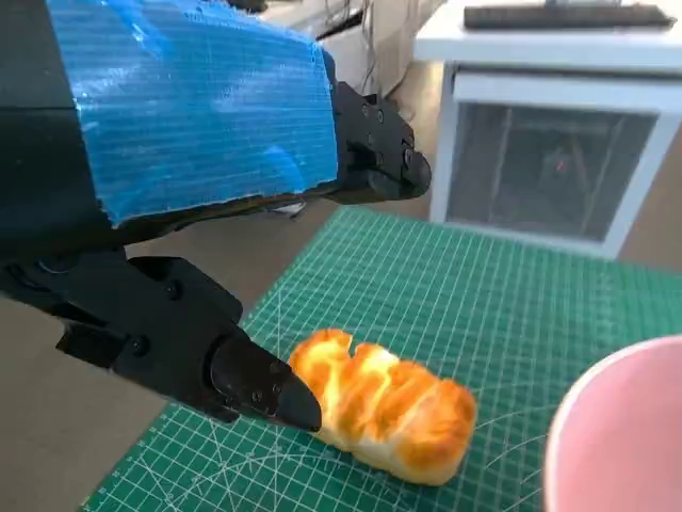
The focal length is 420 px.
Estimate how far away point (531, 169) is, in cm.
113.0
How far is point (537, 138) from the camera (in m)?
1.073
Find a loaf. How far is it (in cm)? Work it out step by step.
Pixel: (403, 420)
Endpoints: (354, 455), (399, 358)
Span in the image = sqrt((399 - 354)^2 + (455 - 358)^2) = 107 px
Actual span: about 5.8 cm
Distance = focal length * actual span / span in the image = 420 * 5.8 / 107 = 22.8 cm
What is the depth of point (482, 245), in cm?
38.6
